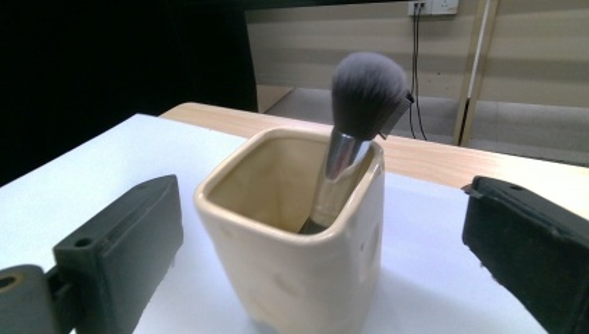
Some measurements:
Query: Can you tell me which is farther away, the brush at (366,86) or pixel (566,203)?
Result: pixel (566,203)
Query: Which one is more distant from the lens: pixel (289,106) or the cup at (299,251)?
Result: pixel (289,106)
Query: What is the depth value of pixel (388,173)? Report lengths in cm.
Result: 30.6 cm
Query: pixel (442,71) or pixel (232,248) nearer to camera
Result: pixel (232,248)
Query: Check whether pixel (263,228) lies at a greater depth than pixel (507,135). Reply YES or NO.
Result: NO
